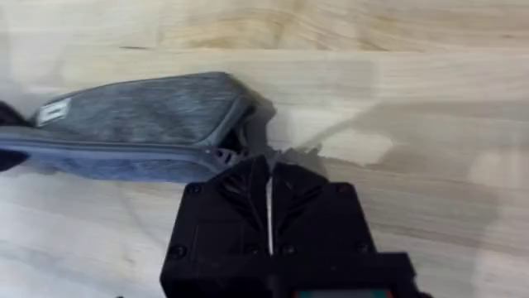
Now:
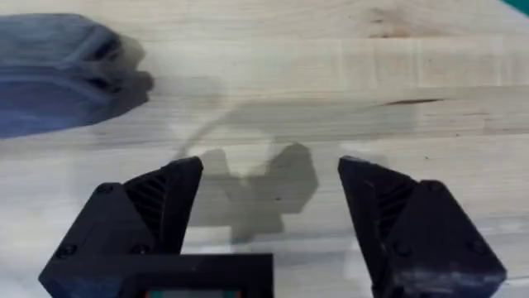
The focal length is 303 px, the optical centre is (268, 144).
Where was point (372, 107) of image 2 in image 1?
out of view
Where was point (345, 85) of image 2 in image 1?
[515, 181]
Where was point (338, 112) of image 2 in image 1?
[498, 215]
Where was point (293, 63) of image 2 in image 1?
[443, 144]
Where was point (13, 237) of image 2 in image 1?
[147, 258]
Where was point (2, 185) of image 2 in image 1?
[145, 214]
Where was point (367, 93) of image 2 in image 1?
out of view
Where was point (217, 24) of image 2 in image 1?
[355, 90]
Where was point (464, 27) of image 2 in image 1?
out of view
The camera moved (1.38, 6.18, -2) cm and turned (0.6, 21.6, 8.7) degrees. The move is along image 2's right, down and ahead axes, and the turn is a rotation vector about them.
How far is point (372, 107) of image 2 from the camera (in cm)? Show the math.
Same point in image 1: out of view, so can't triangulate
Estimated depth ≈ 27.5 cm
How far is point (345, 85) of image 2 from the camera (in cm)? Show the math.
Same point in image 1: (515, 181)
Lens distortion: small
Corrected for the turn = (515, 181) rotated by (-0.6, -21.6, -8.7) degrees = (367, 154)
Parallax in y = 154 − 85 = 69 px
Pixels from centre = 154 − 144 = 10 px
Depth = (focal length × move down − pixels from centre × move ahead) / parallax = (303 × 6.18 − 10 × (-2)) / 69 = (1872.54 − (-20)) / 69 = 1892.54 / 69 = 27.4 cm
